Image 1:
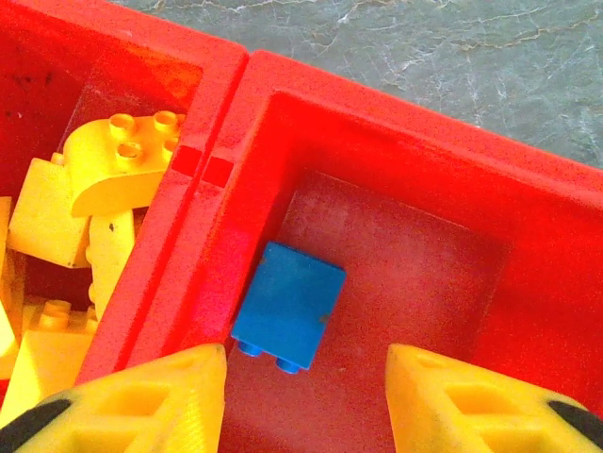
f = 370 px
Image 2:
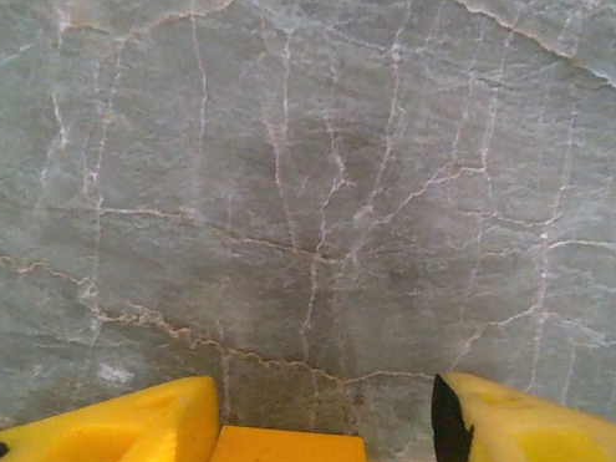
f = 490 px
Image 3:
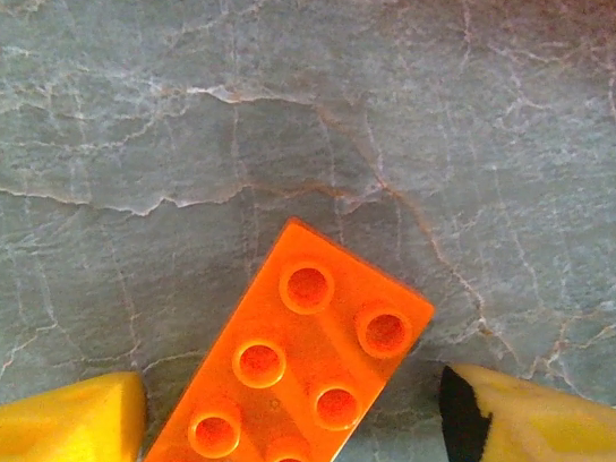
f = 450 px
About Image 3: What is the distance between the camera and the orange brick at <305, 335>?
The camera is 8.2 cm from the orange brick at <305, 335>.
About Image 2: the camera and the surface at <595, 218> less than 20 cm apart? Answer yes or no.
Yes.
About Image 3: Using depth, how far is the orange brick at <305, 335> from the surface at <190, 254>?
My estimate is 2.8 cm.
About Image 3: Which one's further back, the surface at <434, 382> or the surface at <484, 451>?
The surface at <434, 382>, it's more distant.
